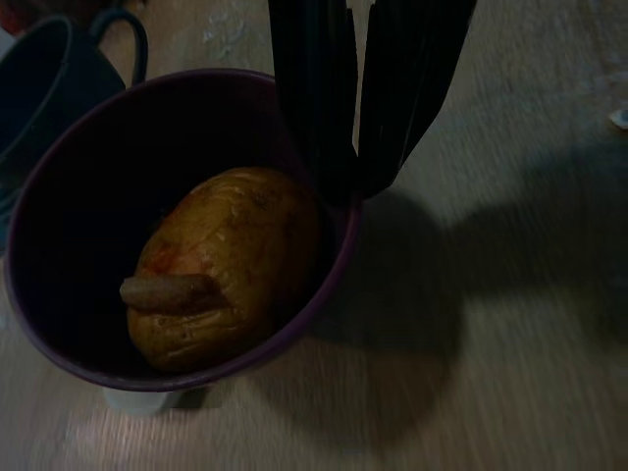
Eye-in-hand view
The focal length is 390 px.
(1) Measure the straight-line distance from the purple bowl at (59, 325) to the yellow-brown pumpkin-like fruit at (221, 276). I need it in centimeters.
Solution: 4.6 cm
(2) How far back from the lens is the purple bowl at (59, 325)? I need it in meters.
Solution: 0.103 m
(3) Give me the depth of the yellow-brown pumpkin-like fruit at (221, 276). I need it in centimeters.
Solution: 10.2 cm
